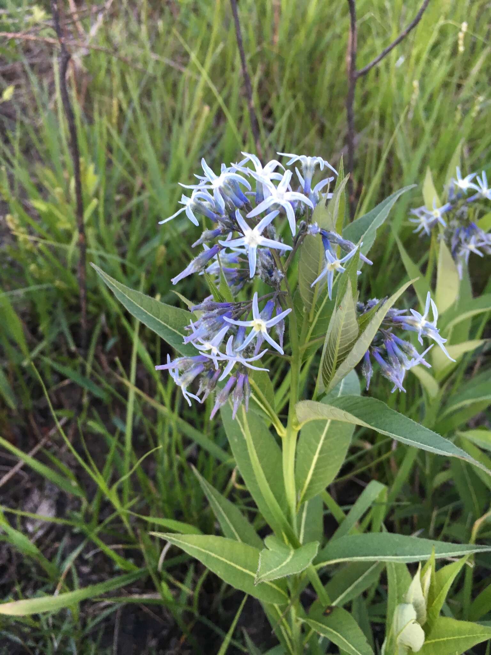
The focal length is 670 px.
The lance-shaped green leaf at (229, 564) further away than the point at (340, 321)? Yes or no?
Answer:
Yes.
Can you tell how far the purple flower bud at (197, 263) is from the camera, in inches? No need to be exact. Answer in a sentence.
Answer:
The estimated depth of the purple flower bud at (197, 263) from the camera is 9 in.
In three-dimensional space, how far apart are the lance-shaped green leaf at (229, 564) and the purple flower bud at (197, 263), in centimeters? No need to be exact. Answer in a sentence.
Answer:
The purple flower bud at (197, 263) lies at a distance from the lance-shaped green leaf at (229, 564) of about 11 cm.
